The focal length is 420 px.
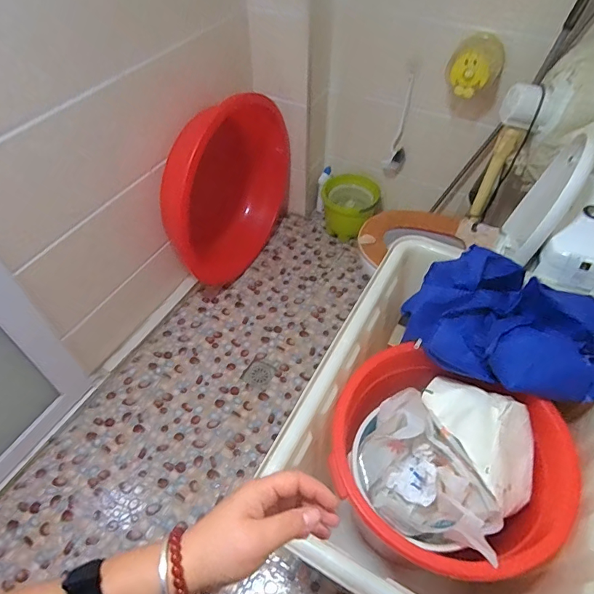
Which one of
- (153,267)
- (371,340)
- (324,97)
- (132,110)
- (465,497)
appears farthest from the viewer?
(324,97)

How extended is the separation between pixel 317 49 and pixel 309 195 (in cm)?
68.4

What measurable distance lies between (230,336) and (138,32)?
1081 mm

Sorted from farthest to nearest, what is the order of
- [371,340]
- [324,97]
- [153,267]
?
[324,97], [153,267], [371,340]

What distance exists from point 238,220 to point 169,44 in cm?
73.9

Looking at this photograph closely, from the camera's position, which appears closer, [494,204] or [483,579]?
[483,579]

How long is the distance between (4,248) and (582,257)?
1.41m

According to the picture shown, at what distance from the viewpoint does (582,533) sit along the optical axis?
2.498 feet

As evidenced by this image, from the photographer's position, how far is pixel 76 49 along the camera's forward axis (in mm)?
1153

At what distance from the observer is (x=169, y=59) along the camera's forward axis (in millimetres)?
1414

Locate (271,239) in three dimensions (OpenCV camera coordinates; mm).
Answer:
(-127, -288, 2126)

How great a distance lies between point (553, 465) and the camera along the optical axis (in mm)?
895

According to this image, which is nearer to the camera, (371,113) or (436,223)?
(436,223)

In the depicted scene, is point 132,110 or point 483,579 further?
point 132,110

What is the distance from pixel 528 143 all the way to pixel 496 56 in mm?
300

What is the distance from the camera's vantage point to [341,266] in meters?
2.00

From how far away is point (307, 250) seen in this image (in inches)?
81.91

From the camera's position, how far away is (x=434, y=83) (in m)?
1.68

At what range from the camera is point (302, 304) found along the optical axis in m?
1.85

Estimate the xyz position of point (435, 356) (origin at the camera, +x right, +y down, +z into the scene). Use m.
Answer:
(0.328, 0.141, 1.003)

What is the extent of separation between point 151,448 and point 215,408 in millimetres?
247

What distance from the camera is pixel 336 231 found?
6.893 feet

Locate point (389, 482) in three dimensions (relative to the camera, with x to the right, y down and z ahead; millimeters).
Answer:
(211, 423, 967)
